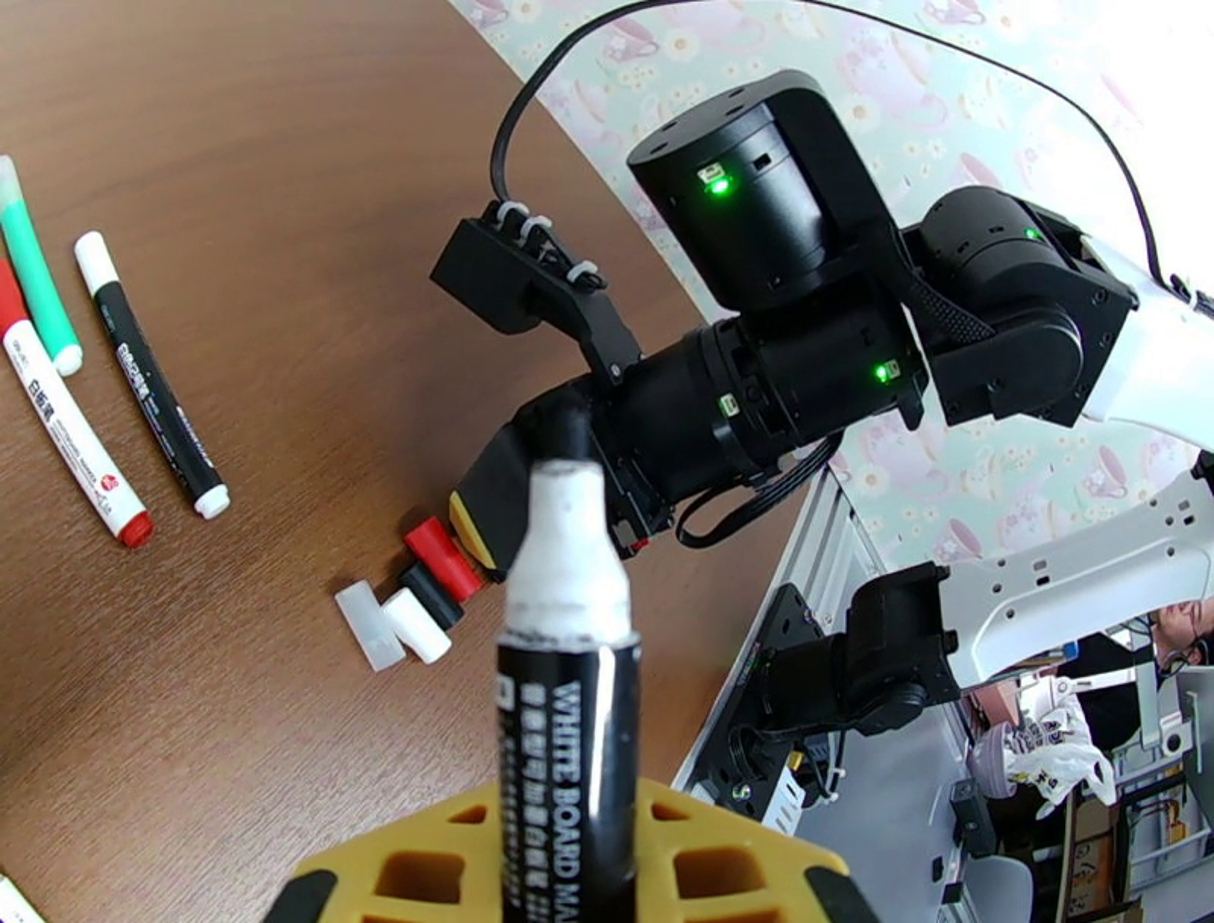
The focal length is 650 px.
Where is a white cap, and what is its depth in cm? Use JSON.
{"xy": [407, 614], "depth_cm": 25.4}
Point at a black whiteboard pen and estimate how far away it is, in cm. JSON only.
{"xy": [166, 418], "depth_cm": 20.9}
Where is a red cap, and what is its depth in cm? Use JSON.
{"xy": [137, 530], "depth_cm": 18.8}
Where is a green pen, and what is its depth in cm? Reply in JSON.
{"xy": [66, 348], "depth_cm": 18.3}
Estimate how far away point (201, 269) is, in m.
0.252
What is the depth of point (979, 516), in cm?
59.6
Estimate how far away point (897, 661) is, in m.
0.318
